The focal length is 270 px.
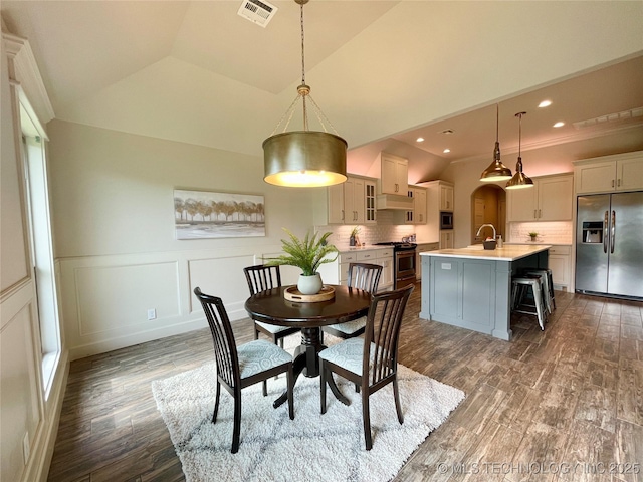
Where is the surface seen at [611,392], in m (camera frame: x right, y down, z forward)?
(2.28, 1.19, 2.13)

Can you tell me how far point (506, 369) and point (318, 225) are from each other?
10.9 ft

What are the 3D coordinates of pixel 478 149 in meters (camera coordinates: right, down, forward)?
(3.53, -2.07, 6.09)

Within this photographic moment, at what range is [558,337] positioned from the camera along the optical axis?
317 centimetres

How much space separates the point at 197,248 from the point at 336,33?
2.96 metres

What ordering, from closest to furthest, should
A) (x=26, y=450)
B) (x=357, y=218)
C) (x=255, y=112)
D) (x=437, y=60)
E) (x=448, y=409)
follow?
(x=26, y=450)
(x=448, y=409)
(x=437, y=60)
(x=255, y=112)
(x=357, y=218)

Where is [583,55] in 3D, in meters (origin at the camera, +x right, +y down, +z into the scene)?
(1.90, -1.35, 1.97)

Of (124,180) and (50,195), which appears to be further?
(124,180)

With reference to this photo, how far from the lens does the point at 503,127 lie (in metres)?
4.80

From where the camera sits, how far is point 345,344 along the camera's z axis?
1934 millimetres

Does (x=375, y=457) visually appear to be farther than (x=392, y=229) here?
No

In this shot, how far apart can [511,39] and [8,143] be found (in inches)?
136

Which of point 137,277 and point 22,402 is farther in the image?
point 137,277

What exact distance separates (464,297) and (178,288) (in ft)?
12.2

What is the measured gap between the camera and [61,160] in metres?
2.73

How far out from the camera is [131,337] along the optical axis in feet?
10.3

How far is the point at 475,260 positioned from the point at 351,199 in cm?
245

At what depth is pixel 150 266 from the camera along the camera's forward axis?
3.28 metres

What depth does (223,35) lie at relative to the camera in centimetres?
251

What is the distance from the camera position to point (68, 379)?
2469 millimetres

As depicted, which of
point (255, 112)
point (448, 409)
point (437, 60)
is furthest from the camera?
point (255, 112)

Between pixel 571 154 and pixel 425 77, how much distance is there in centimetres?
480

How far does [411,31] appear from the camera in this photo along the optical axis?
8.28 ft
